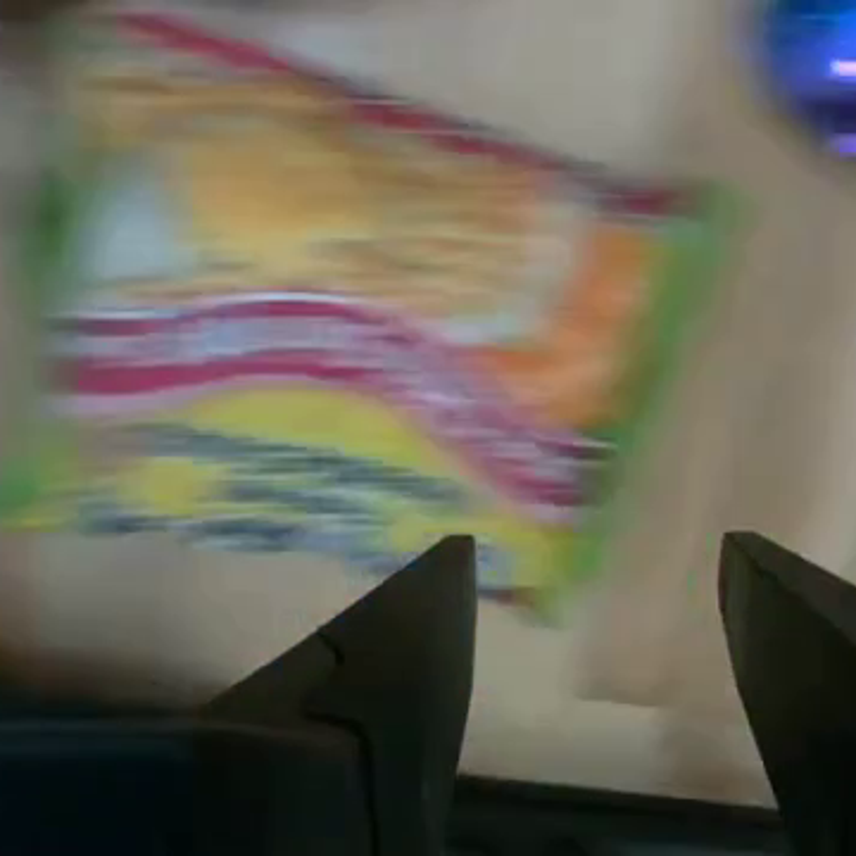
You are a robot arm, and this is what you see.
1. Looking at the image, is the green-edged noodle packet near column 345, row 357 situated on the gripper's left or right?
The green-edged noodle packet near column 345, row 357? left.
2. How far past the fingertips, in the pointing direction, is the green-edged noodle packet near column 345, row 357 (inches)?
I'd say 1.8 inches.
